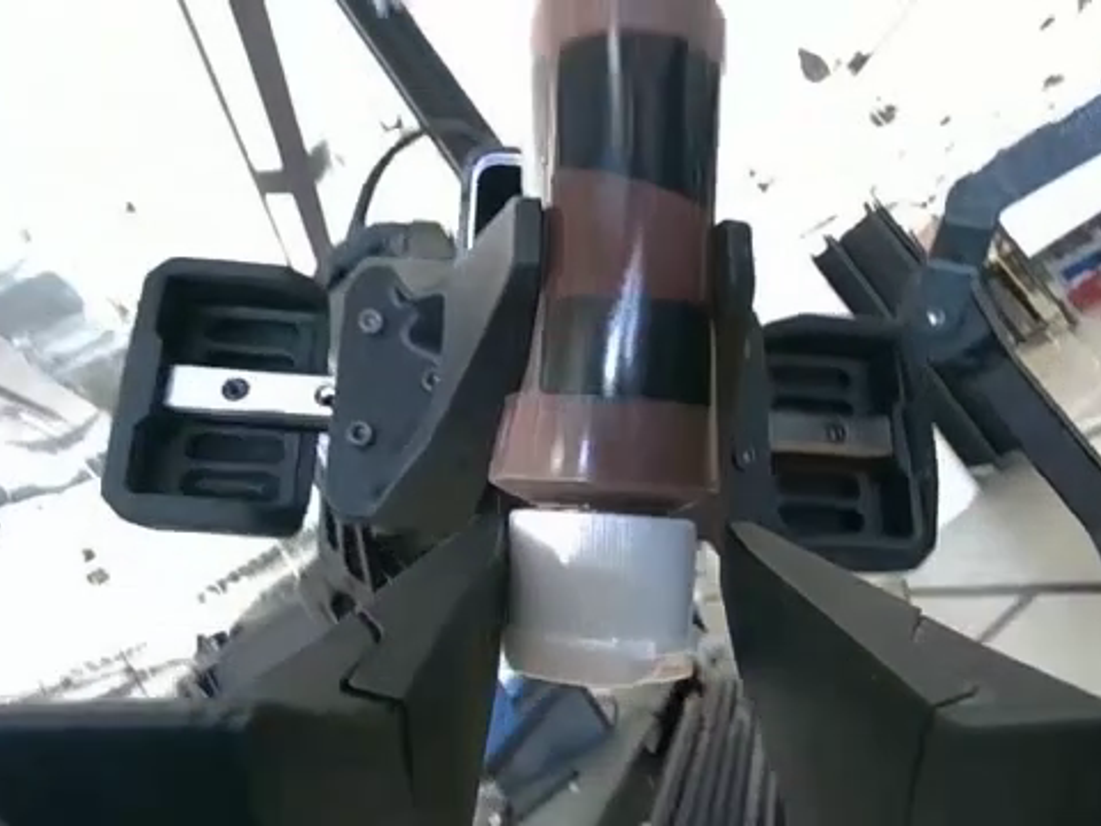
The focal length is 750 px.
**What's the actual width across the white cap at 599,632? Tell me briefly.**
Just about 2.4cm.

